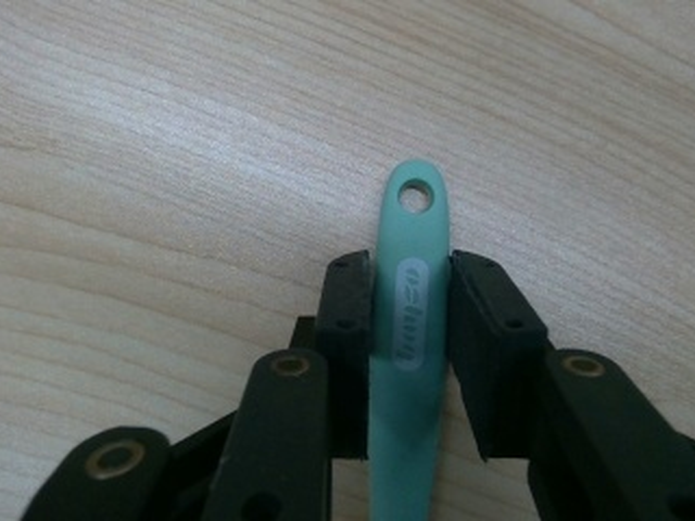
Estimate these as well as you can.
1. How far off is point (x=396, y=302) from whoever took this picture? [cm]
9.0 centimeters
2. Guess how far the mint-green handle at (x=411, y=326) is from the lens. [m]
0.089 meters
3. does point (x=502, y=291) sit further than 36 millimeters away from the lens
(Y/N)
Y
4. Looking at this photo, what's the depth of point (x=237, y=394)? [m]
0.113 meters
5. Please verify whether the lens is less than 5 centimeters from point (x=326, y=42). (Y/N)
N
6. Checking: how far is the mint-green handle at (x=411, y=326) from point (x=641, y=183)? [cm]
7.0 centimeters
